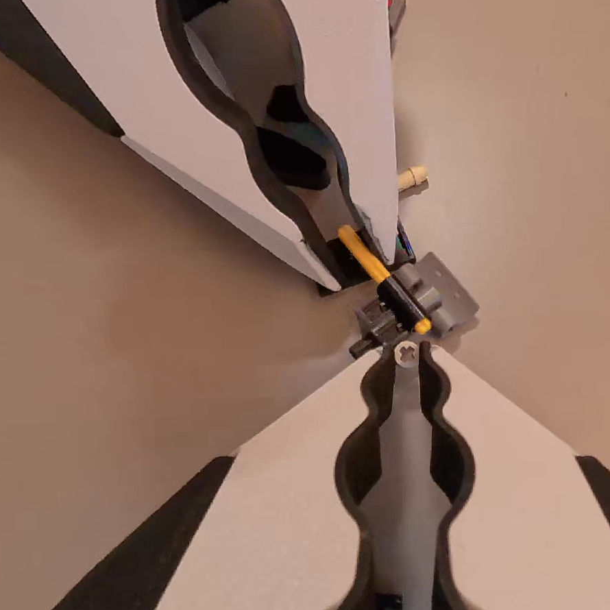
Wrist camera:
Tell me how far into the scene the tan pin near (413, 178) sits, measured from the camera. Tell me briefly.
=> About 18.3 centimeters.
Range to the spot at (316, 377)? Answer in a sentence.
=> The camera is 17.0 centimeters from the spot at (316, 377).
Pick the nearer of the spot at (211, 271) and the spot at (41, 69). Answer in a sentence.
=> The spot at (41, 69) is the nearer one.
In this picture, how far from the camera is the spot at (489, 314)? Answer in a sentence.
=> I'd say 16.5 centimeters.
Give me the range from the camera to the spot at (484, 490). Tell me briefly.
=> Depth: 8.0 centimeters.
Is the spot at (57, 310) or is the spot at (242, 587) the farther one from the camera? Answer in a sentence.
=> The spot at (57, 310) sits farther back.
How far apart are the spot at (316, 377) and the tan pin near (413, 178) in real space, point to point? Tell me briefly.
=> 7.1 centimeters
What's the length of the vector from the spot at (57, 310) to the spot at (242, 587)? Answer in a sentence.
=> I'd say 14.8 centimeters.
